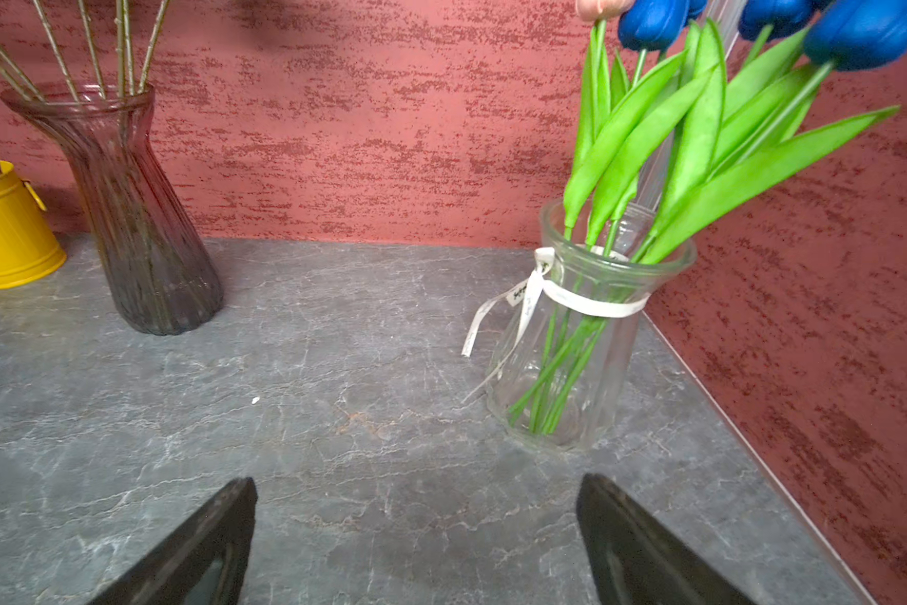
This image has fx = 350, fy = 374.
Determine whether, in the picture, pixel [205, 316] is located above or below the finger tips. In the picture, pixel [205, 316] is above the finger tips.
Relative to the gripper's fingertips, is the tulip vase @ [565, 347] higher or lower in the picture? The tulip vase @ [565, 347] is higher in the picture.
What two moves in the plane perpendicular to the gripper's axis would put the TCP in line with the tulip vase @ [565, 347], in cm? Move 10.6 cm to the right and 4.8 cm down.
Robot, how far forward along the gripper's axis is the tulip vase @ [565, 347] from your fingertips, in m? 0.142 m or so.
